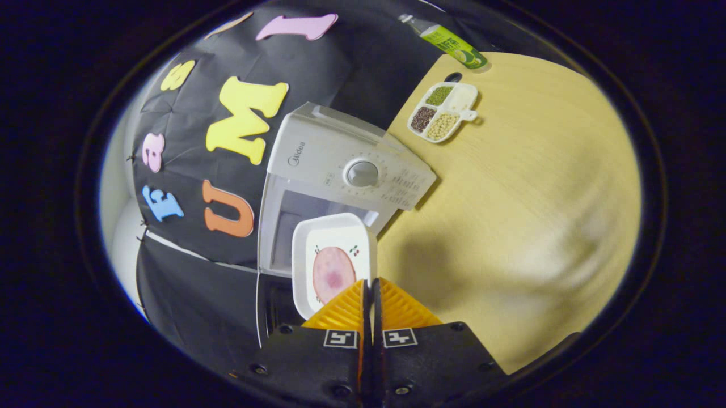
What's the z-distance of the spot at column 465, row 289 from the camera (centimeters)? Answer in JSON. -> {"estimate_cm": 19.2}
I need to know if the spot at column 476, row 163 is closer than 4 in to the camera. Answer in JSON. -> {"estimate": false}
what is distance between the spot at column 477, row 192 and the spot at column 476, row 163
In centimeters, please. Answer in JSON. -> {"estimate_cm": 5.2}
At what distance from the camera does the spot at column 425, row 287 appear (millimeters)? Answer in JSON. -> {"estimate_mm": 255}
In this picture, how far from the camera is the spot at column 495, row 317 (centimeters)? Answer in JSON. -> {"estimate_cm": 13.5}
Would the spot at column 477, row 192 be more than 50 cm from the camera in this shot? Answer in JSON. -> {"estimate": false}
